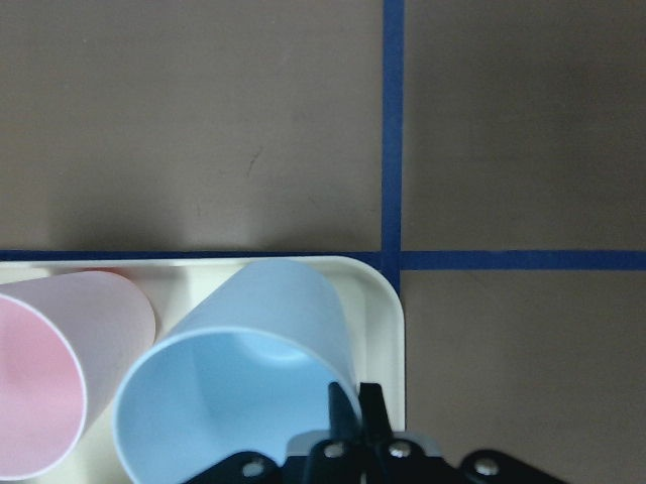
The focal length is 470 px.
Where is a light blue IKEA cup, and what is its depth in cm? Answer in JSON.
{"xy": [236, 380], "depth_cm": 20.5}
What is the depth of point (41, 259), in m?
0.255
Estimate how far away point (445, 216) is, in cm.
23.4
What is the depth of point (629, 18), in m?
0.212
